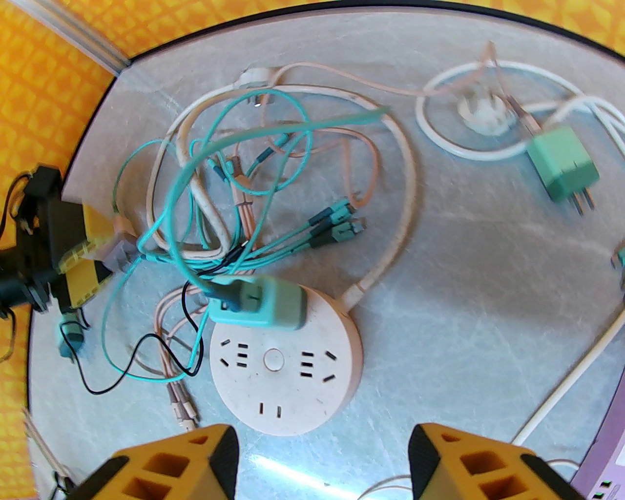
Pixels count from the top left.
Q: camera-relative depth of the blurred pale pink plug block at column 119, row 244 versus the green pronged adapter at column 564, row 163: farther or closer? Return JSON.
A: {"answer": "farther"}
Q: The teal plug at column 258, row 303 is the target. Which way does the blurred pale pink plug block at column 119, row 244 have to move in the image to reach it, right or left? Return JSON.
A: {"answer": "right"}
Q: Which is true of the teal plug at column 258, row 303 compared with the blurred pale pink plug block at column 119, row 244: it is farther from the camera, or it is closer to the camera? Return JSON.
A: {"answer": "closer"}
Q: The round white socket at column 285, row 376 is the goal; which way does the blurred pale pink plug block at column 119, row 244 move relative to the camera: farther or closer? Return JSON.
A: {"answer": "closer"}
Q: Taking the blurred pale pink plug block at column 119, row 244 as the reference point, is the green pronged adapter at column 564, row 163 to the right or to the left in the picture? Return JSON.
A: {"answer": "right"}
